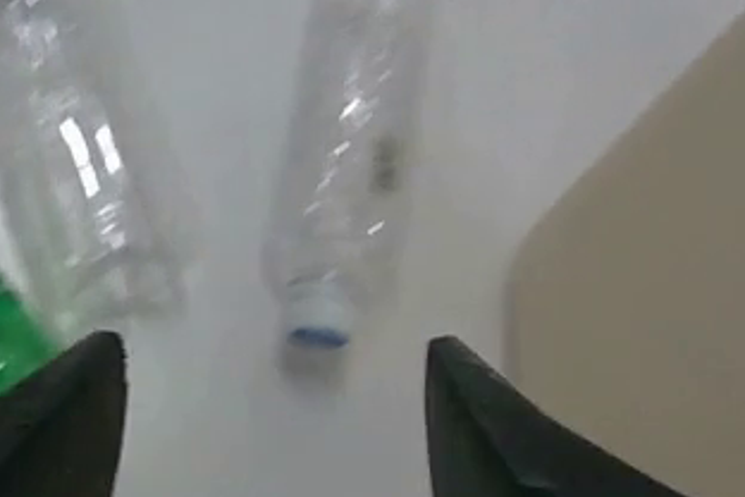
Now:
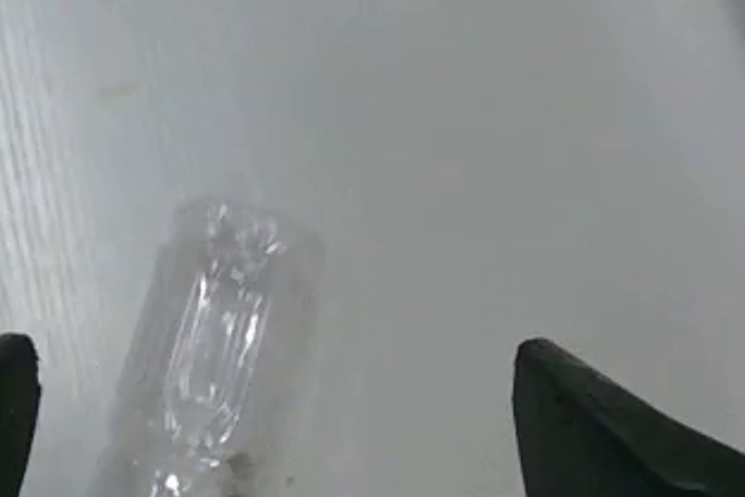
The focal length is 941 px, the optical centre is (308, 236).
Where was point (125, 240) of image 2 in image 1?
out of view
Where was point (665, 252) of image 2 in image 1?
[685, 14]
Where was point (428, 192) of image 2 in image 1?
out of view
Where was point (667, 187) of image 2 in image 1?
out of view
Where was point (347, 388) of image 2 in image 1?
[461, 96]
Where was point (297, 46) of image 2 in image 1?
out of view
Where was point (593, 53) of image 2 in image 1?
out of view
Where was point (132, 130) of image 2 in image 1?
out of view
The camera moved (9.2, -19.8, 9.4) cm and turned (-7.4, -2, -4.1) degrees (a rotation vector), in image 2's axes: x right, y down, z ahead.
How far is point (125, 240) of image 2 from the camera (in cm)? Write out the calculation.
In image 1: out of view, so can't triangulate
Depth: about 39.2 cm
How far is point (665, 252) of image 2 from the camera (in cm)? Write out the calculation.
In image 1: (685, 14)
Lens distortion: small
Corrected for the turn = (685, 14) rotated by (7.4, 2, 4.1) degrees = (760, -93)
Parallax in y = -93 - 252 = -345 px
Pixels from centre = -93 - 236 = -329 px
Depth = (focal length * move down - pixels from centre * move ahead) / parallax = (941 * (-19.8) - (-329) * 9.4) / (-345) = (-18631.8 - (-3092.6)) / (-345) = -15539.2 / (-345) = 45.0 cm
